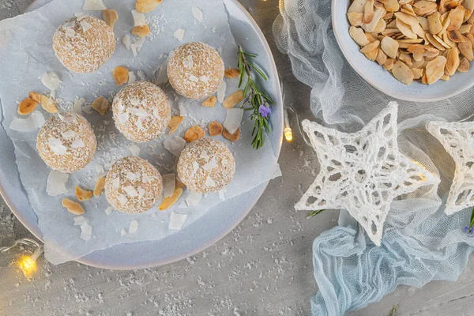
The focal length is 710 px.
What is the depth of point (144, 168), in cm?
39.3
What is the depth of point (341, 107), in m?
0.430
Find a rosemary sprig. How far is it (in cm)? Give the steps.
Pixel: (254, 97)
Edges: (239, 45), (262, 145)
Apparent size = sqrt((262 - 239)^2 + (145 - 45)^2) = 103 px
Physical size ≈ 5.9 cm
Distance from the camera = focal length * physical size / apparent size = 710 * 5.9 / 103 = 40.7 cm
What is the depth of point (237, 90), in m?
0.418
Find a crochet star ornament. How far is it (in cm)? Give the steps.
Pixel: (363, 171)
Edges: (296, 203), (434, 174)
Apparent size = sqrt((434 - 296)^2 + (203 - 174)^2) = 141 px
Physical size ≈ 8.2 cm
Distance from the camera = focal length * physical size / apparent size = 710 * 8.2 / 141 = 41.3 cm
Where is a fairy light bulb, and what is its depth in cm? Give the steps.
Pixel: (287, 127)
Edges: (285, 107), (289, 141)
Apparent size = sqrt((289 - 285)^2 + (141 - 107)^2) = 34 px
Physical size ≈ 2.1 cm
Distance from the camera = focal length * physical size / apparent size = 710 * 2.1 / 34 = 43.9 cm
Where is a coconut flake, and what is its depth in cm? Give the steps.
Pixel: (28, 122)
Edges: (9, 128), (43, 118)
Apparent size = sqrt((43 - 9)^2 + (128 - 118)^2) = 35 px
Physical size ≈ 2.0 cm
Distance from the camera = focal length * physical size / apparent size = 710 * 2.0 / 35 = 40.6 cm
